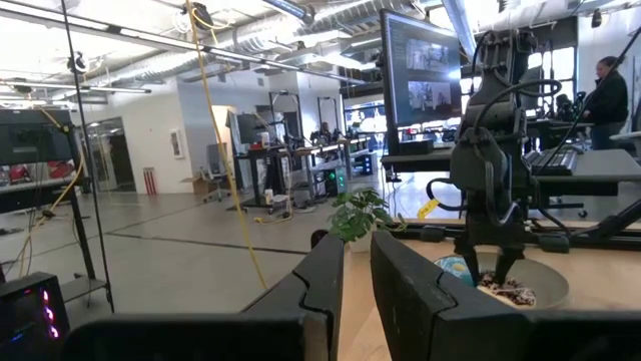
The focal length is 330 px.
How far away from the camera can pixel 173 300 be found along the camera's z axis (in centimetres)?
234.2

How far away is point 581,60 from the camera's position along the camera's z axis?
4.770m

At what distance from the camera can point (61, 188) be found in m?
2.357

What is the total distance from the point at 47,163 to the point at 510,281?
114.96 inches

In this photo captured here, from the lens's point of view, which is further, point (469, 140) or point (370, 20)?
point (370, 20)

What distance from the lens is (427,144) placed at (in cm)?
124.1

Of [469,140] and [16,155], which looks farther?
[16,155]

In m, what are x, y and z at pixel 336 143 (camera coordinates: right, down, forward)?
(0.197, -0.605, 4.951)

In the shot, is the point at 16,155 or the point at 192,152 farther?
the point at 192,152

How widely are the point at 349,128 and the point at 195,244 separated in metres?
2.929

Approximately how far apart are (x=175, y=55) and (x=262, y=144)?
2.273m

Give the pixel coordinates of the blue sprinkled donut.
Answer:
(453, 270)

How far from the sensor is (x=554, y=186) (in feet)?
3.050

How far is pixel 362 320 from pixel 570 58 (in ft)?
19.929

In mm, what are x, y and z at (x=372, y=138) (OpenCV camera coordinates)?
(799, -730, 5299)

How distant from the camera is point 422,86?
4.344 ft

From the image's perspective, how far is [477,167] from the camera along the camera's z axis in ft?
1.254

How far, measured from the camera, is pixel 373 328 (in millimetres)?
442
